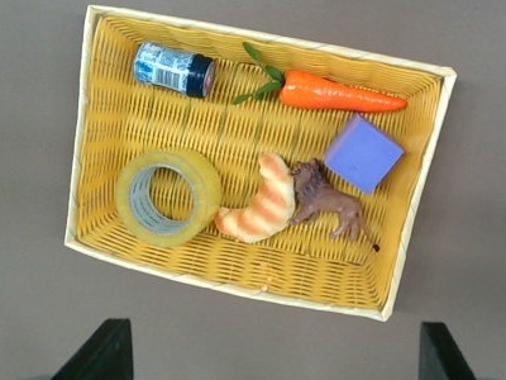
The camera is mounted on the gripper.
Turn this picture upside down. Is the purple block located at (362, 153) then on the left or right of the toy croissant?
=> Left
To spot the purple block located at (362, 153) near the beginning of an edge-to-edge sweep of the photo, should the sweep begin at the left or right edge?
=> Right
